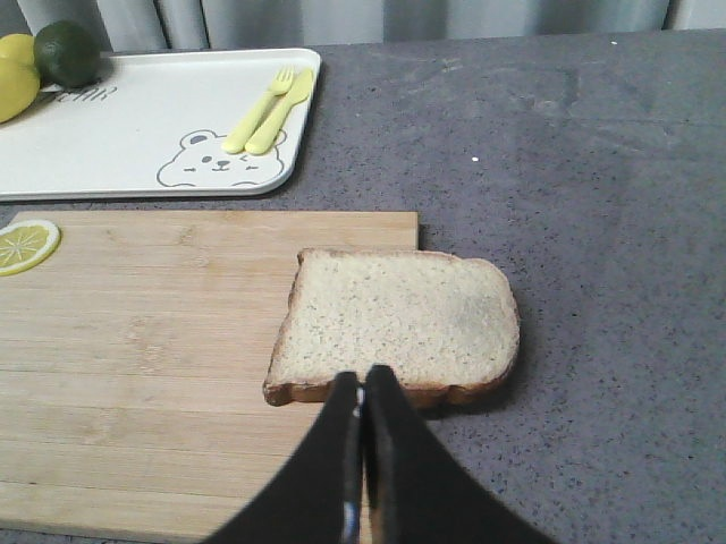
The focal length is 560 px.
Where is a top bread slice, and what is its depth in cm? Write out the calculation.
Position in the image: (429, 314)
Endpoints: (282, 326), (518, 328)
Size in pixels = √((518 - 282)² + (328 - 326)²) = 236 px
Actual size ≈ 13.6 cm
Distance from the camera = focal length × actual size / size in pixels = 560 × 13.6 / 236 = 32.3 cm
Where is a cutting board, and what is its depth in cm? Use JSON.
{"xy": [140, 430], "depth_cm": 30.8}
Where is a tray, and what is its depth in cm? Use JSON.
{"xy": [140, 133], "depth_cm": 56.0}
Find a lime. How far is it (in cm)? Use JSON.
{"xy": [66, 51], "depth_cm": 60.1}
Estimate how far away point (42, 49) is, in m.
0.596
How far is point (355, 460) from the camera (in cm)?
8.0
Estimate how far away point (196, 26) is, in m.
0.698
